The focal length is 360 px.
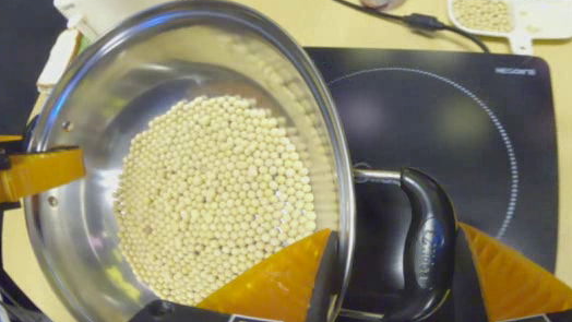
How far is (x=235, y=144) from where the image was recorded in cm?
24.1

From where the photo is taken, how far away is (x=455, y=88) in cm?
26.4

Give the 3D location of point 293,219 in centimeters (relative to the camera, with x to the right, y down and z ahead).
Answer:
(0.3, 3.9, 20.9)

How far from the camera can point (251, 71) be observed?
21.6 centimetres

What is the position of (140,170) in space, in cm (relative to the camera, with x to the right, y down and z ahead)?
(-11.8, 1.4, 26.9)

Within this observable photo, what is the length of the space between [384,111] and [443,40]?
14.5 centimetres

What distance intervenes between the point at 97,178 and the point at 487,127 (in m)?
0.323

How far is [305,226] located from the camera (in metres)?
0.203

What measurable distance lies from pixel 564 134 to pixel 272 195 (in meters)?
0.257

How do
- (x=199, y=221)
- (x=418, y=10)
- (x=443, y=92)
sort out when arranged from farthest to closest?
(x=418, y=10)
(x=443, y=92)
(x=199, y=221)

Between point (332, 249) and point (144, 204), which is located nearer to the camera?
point (332, 249)

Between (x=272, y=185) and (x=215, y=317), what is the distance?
0.463 ft

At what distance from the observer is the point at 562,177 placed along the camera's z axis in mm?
236

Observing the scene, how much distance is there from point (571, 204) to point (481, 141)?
0.108 metres

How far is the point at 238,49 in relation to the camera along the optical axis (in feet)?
0.681

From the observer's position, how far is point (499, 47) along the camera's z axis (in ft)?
0.993

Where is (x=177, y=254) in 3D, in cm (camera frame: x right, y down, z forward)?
(-8.0, 7.7, 23.8)

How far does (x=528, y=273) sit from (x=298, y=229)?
13.2cm

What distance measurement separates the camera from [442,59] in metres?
0.278

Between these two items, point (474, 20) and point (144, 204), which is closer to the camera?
point (144, 204)

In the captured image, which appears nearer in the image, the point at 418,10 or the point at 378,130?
the point at 378,130

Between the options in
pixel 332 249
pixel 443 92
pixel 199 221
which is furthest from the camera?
pixel 443 92

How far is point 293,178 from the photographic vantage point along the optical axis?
0.217 meters
